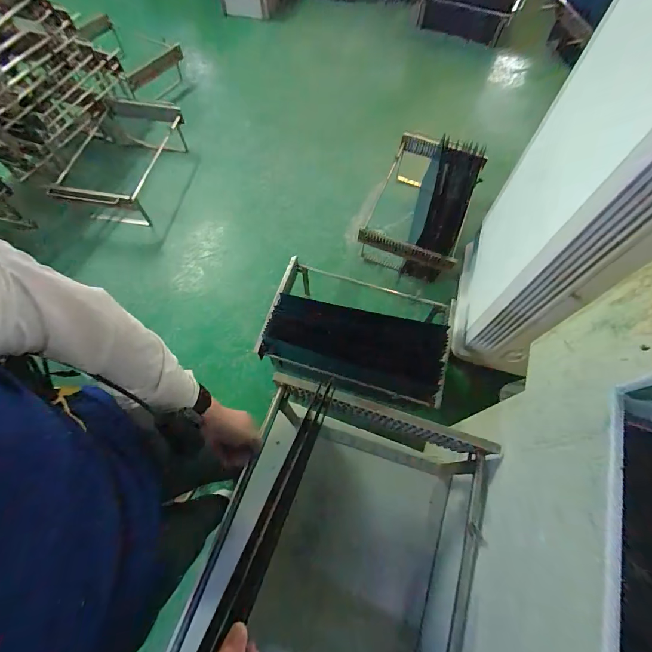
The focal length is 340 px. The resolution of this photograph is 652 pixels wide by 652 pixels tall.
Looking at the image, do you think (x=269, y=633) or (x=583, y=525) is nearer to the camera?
(x=583, y=525)

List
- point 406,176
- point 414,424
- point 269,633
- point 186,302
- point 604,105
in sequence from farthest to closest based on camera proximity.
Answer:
point 406,176 > point 186,302 > point 604,105 > point 269,633 > point 414,424

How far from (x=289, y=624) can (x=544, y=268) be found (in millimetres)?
991

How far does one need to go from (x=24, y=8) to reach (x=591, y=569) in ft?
8.523

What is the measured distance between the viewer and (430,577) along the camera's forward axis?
28.39 inches

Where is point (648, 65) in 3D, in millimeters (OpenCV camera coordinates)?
(931, -752, 981)

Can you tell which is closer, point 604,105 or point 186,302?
point 604,105

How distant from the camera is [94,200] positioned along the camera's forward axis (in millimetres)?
1560

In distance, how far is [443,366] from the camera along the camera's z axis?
1.161 metres

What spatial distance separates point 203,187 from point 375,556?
2.118 m

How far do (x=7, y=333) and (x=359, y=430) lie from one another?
28.16 inches

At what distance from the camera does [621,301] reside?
0.405 m

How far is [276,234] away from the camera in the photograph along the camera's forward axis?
1966 mm

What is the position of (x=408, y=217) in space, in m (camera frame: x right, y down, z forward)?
(0.418, -0.552, 1.731)

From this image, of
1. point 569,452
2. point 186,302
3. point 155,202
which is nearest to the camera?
point 569,452

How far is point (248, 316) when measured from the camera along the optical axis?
5.315 ft

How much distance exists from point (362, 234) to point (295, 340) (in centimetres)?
63.4

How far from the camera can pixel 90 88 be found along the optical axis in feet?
6.160

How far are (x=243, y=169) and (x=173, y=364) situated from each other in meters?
1.961

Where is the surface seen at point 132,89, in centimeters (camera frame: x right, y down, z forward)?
(-119.0, -145.9, 209.4)

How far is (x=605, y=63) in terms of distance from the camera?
3.359 feet

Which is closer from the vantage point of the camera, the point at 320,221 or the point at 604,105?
the point at 604,105

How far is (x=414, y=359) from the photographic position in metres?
1.185
